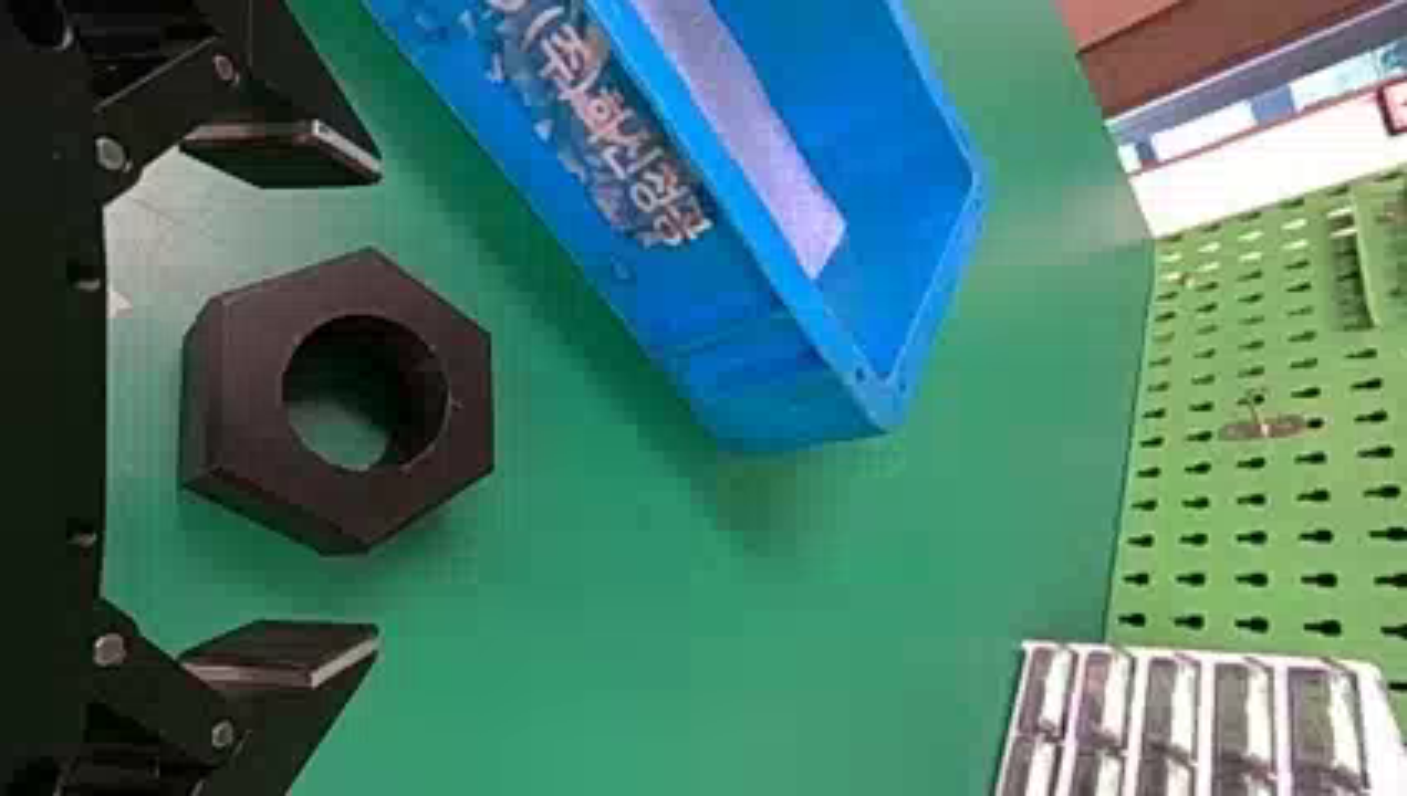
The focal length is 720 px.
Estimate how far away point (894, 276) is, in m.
0.416
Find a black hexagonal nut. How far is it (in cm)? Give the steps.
Position in the image: (350, 303)
Edges: (338, 260), (338, 552)
Apparent size = 552 − 260 = 292 px
Actual size ≈ 9.2 cm
Depth = focal length × actual size ÷ apparent size = 720 × 9.2 ÷ 292 = 22.7 cm
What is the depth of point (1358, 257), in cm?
88.8
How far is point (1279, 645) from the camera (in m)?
0.626
